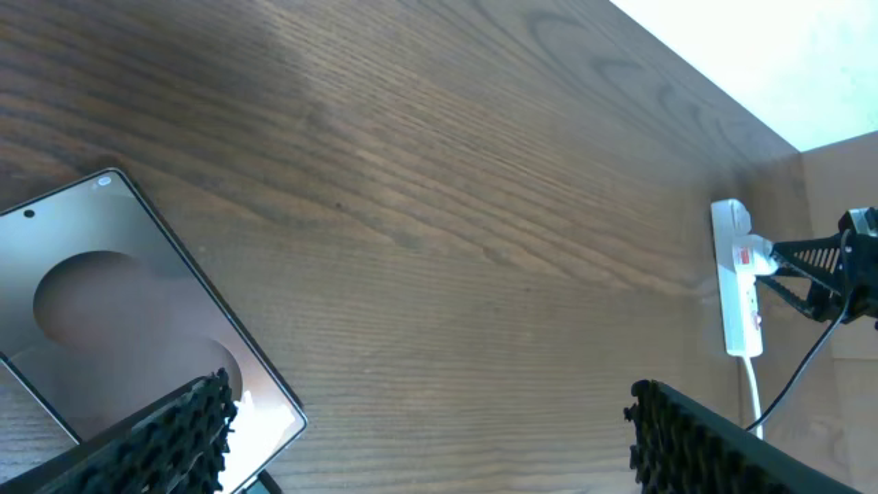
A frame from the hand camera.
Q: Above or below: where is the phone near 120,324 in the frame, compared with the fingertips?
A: Above
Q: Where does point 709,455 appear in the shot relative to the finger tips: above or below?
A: Below
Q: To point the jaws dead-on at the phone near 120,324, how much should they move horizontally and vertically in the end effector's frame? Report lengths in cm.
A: Left 14.4 centimeters, then down 4.6 centimeters
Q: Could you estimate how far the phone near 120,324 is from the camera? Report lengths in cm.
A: About 19.8 centimeters
